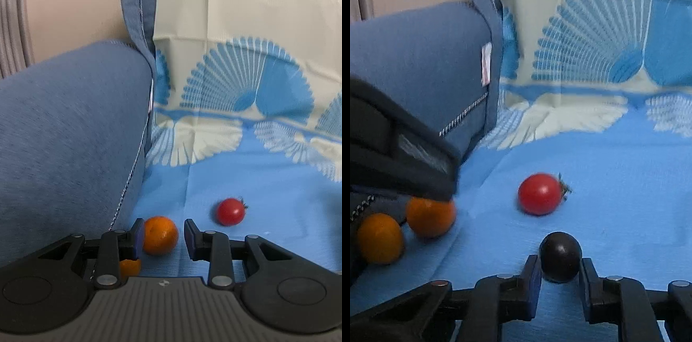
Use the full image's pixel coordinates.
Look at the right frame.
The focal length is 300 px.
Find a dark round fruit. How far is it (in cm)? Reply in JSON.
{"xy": [560, 257], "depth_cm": 13.7}
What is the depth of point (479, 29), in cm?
32.5
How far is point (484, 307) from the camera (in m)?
0.08
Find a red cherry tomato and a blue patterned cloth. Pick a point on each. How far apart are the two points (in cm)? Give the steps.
Red cherry tomato: at (540, 194), depth ≈ 21.3 cm
Blue patterned cloth: at (684, 214), depth ≈ 21.2 cm
Offset across the image ≈ 10.8 cm
Depth offset = 21.3 − 21.2 = 0.1 cm
Straight-line distance = √(offset across the image² + depth offset²) = √(10.8² + 0.1²) = 10.8 cm
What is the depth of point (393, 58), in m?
0.20
